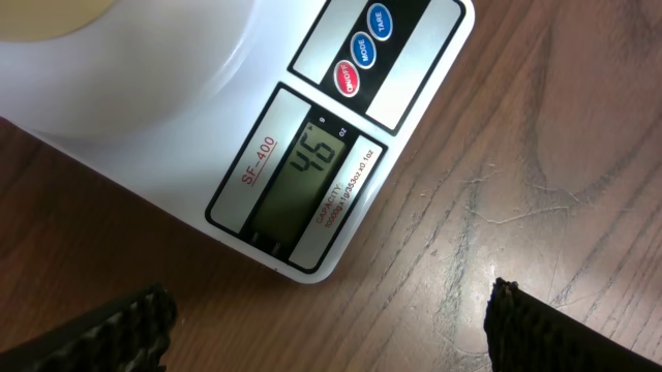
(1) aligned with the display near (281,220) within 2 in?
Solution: Yes.
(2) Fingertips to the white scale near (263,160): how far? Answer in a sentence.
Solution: The gap is 2.9 in.
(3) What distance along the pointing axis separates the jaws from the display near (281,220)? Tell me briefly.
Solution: Roughly 2.2 in.
